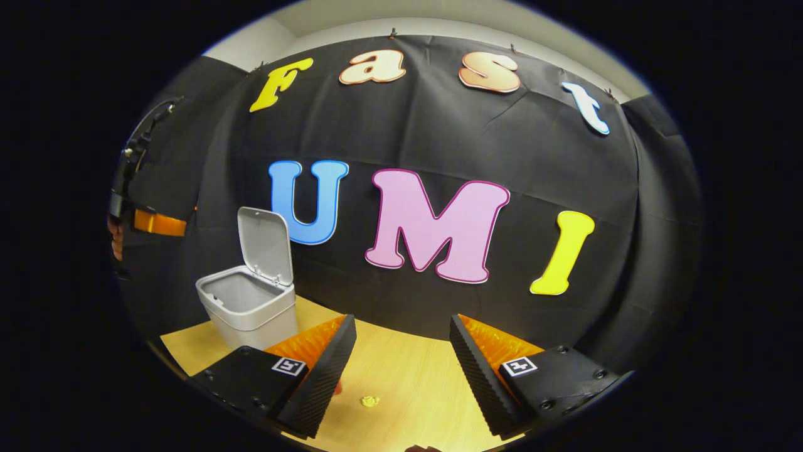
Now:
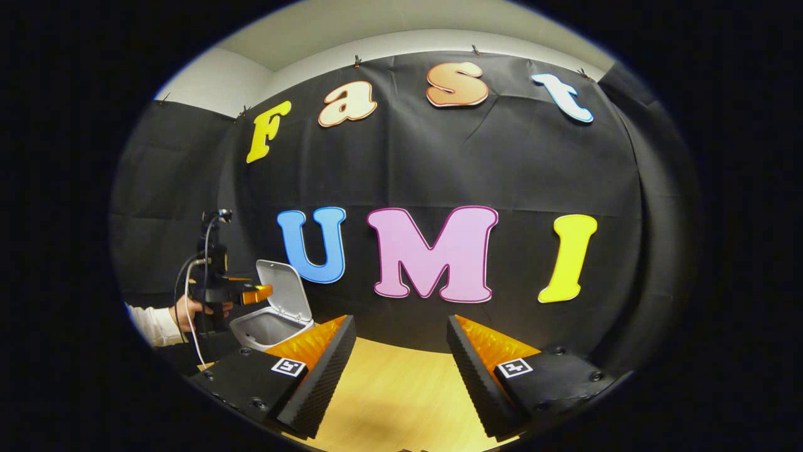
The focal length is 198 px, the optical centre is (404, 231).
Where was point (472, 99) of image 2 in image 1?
[503, 87]
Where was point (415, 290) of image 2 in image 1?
[410, 262]
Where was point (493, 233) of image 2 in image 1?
[501, 213]
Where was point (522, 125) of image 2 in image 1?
[545, 120]
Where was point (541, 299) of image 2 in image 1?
[532, 289]
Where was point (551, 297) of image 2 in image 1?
[541, 289]
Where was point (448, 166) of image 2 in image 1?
[468, 140]
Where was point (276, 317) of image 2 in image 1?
[250, 278]
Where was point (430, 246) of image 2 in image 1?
[436, 215]
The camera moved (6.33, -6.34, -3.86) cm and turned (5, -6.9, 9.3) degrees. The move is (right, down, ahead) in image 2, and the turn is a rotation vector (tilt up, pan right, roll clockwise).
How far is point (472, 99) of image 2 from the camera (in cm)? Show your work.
Same point in image 1: (503, 87)
Lens distortion: too large to triangulate
Estimated depth ≈ 44.0 cm
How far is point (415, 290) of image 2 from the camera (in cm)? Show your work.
Same point in image 1: (410, 262)
Lens distortion: too large to triangulate
Estimated depth ≈ 56.7 cm
